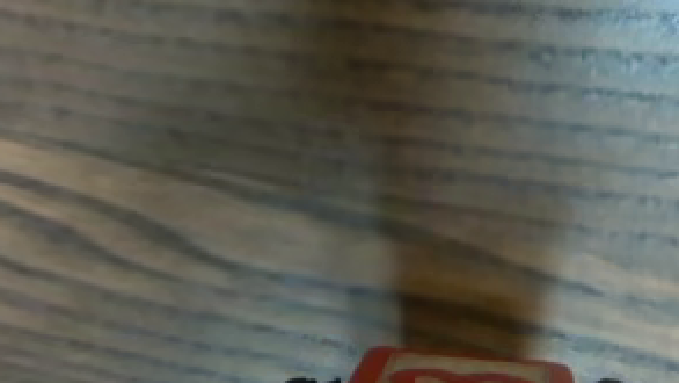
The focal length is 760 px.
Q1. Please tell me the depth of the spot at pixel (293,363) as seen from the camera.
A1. Somewhere near 13.2 centimetres.

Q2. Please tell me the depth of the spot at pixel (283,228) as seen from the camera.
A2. Somewhere near 12.5 centimetres.

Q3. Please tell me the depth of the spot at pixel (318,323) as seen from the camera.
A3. Somewhere near 12.9 centimetres.

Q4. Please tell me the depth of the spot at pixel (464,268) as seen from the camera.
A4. Somewhere near 12.2 centimetres.

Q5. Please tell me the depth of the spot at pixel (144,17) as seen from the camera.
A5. Somewhere near 11.9 centimetres.

